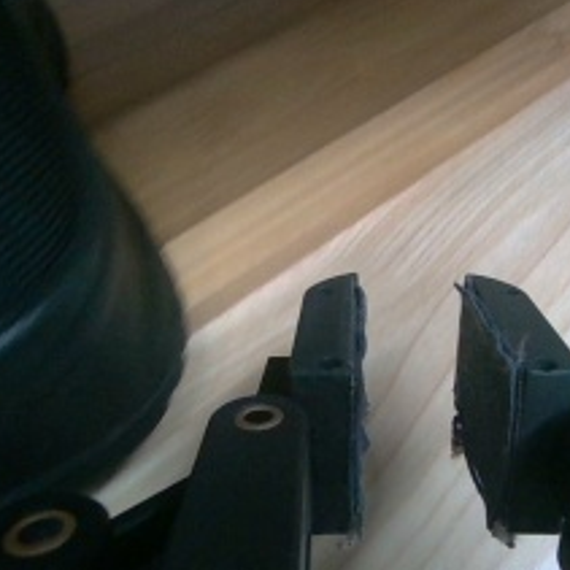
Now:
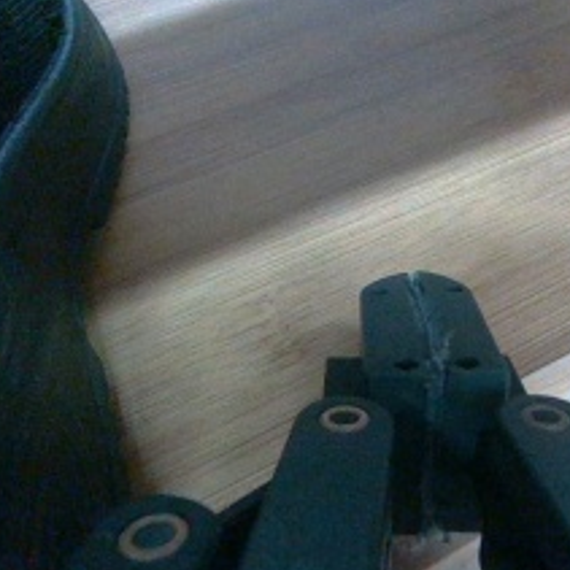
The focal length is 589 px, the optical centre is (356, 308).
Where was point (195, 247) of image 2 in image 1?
[137, 97]
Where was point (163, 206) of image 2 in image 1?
[105, 78]
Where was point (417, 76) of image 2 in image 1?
out of view
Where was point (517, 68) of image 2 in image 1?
out of view
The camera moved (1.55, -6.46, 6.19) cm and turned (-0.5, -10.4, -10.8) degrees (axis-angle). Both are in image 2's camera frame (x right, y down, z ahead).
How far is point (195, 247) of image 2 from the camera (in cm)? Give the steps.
In image 1: (137, 97)
Lens distortion: small
Without the rotation = (137, 97) rotated by (0.5, 10.4, 10.8) degrees = (292, 74)
Shift in y = 74 − 247 = -173 px
Pixels from centre = 74 − 308 = -234 px
Depth = (focal length × move down − pixels from centre × move ahead) / shift = (589 × (-6.46) − (-234) × 6.19) / (-173) = (-3804.94 − (-1448.46)) / (-173) = -2356.48 / (-173) = 13.6 cm
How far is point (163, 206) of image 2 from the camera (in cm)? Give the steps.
In image 1: (105, 78)
Lens distortion: small
Without the rotation = (105, 78) rotated by (0.5, 10.4, 10.8) degrees = (267, 53)
Shift in y = 53 − 206 = -153 px
Pixels from centre = 53 − 308 = -255 px
Depth = (focal length × move down − pixels from centre × move ahead) / shift = (589 × (-6.46) − (-255) × 6.19) / (-153) = (-3804.94 − (-1578.45)) / (-153) = -2226.49 / (-153) = 14.6 cm
